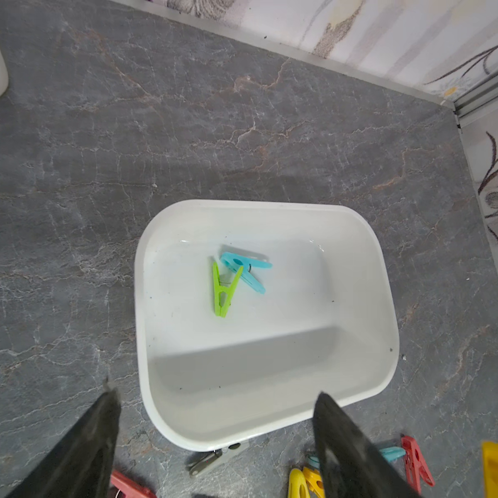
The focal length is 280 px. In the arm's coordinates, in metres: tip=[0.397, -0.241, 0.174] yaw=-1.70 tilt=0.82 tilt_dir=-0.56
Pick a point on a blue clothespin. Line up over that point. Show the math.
Blue clothespin: pixel (236, 262)
Spot straight below the gripper: (136, 357)
Offset right in the picture ≈ 0.090 m
Offset up in the picture ≈ 0.081 m
Picture right, in the arm's axes = (cos(yaw), sin(yaw)) = (cos(-1.70), sin(-1.70)) = (-0.129, -0.992)
Picture up, in the arm's axes = (-sin(yaw), cos(yaw)) = (0.992, -0.129)
Move = offset right × picture right + offset up × picture up = 0.090 × (-0.129, -0.992) + 0.081 × (0.992, -0.129) = (0.069, -0.100) m
Target = tip + move = (0.397, -0.241) + (0.069, -0.100) = (0.466, -0.341) m
Length of the move = √(0.069² + (-0.100)²) = 0.121 m
Lined up before the move (within 0.02 m)? 0.121 ≥ 0.02, so no
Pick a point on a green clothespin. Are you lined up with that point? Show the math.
Green clothespin: pixel (219, 289)
Spot straight below the gripper: (136, 357)
Offset right in the picture ≈ 0.070 m
Offset up in the picture ≈ 0.054 m
Picture right, in the arm's axes = (cos(yaw), sin(yaw)) = (cos(-1.70), sin(-1.70)) = (-0.129, -0.992)
Picture up, in the arm's axes = (-sin(yaw), cos(yaw)) = (0.992, -0.129)
Move = offset right × picture right + offset up × picture up = 0.070 × (-0.129, -0.992) + 0.054 × (0.992, -0.129) = (0.045, -0.076) m
Target = tip + move = (0.397, -0.241) + (0.045, -0.076) = (0.442, -0.317) m
Length of the move = √(0.045² + (-0.076)²) = 0.088 m
Lined up (within 0.02 m)? 0.088 ≥ 0.02, so no
